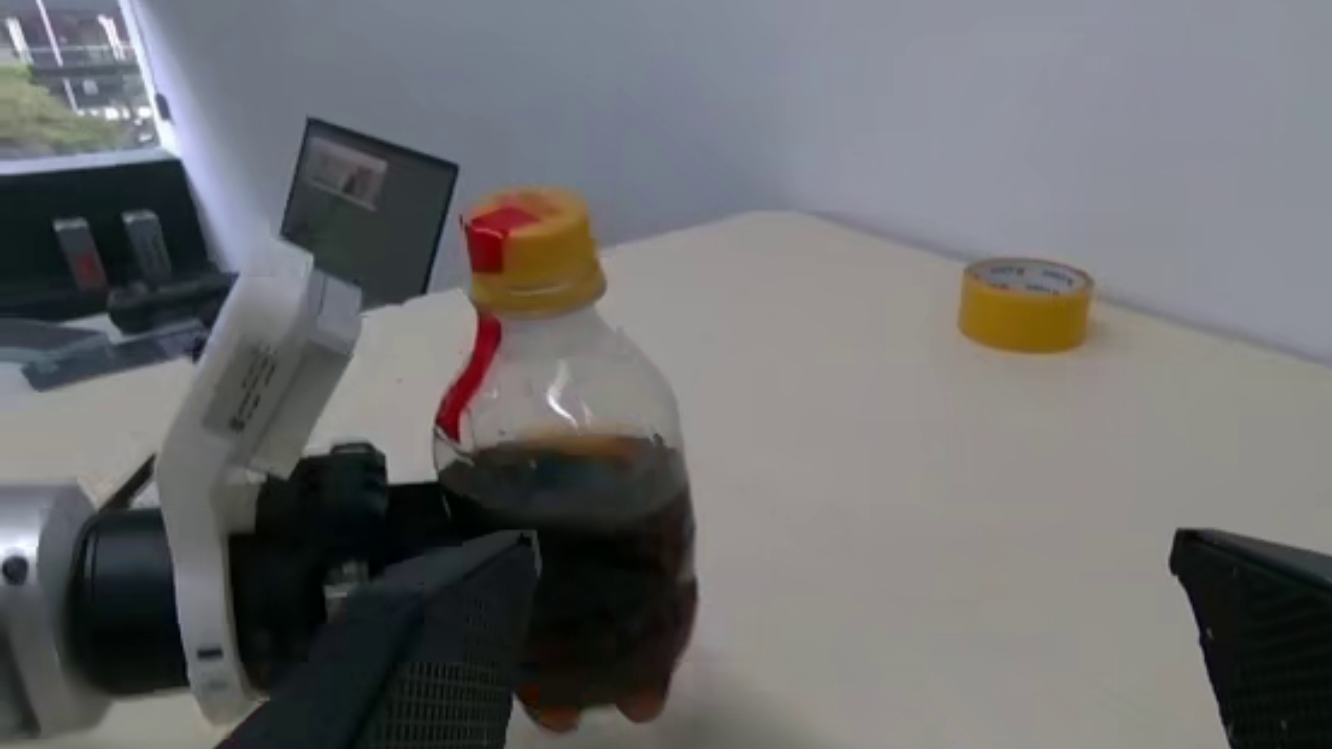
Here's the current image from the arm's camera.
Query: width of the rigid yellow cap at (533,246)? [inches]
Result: about 1.2in
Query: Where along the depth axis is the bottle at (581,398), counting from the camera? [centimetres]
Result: about 24.4cm
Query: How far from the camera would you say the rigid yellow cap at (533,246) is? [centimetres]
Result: about 22.7cm
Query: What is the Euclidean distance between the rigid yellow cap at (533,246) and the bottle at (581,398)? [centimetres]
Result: about 4.0cm
